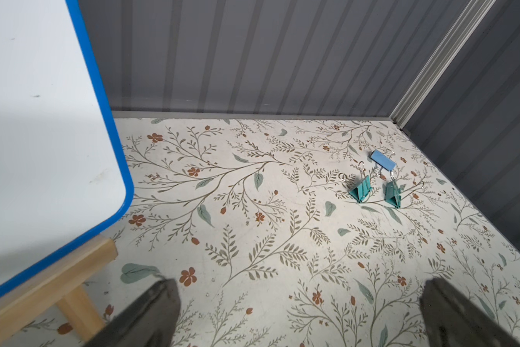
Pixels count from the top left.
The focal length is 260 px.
the whiteboard @ 31,184 side relative to gripper (left/right): left
the teal binder clip @ 360,192 side relative to gripper (left/right): right
forward fingertip travel left to the whiteboard @ 31,184: 0.056 m
fingertips to the teal binder clip @ 360,192 along approach axis: 0.295 m
